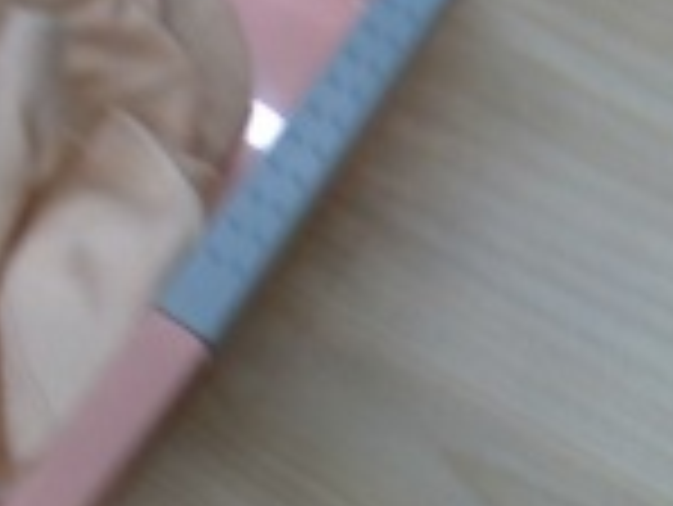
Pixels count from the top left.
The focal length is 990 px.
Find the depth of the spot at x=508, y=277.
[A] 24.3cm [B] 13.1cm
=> [A]
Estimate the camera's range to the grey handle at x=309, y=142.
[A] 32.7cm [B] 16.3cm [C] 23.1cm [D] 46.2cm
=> [B]
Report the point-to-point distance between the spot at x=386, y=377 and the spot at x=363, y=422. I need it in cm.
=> 1.2cm
